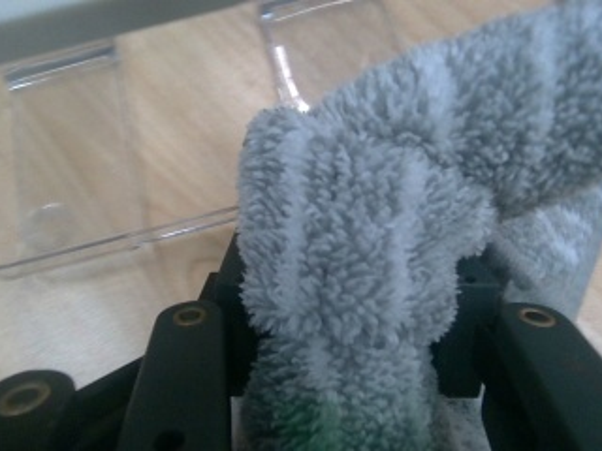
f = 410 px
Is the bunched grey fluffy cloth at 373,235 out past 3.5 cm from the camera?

Yep.

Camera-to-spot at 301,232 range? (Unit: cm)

7.1

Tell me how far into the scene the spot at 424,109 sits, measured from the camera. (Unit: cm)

7.1

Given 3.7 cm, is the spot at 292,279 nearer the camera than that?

Nope.

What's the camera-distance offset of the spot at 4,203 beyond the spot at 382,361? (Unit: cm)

7.3

